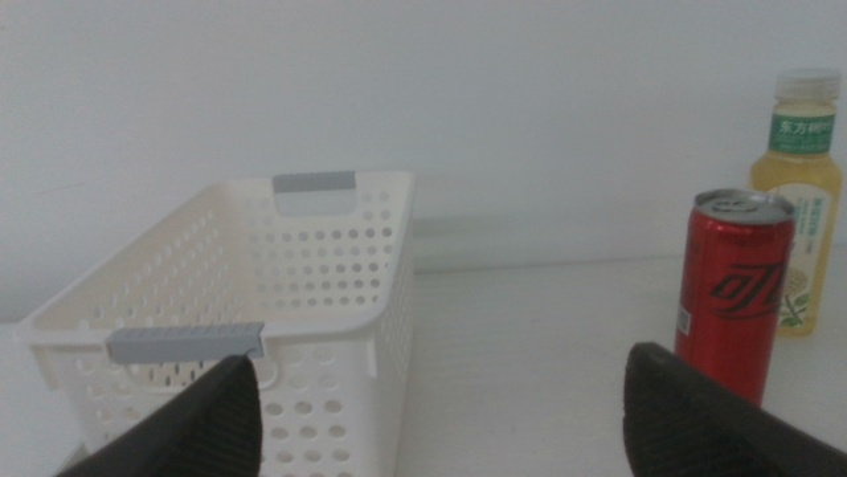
Q: As seen in the frame, on which horizontal side of the bottle at x=796, y=171 are the fingertips?
[a] left [b] right
A: a
Q: to line up with the red soda can at x=743, y=219, should the gripper go left or right?
[a] right [b] left
A: a
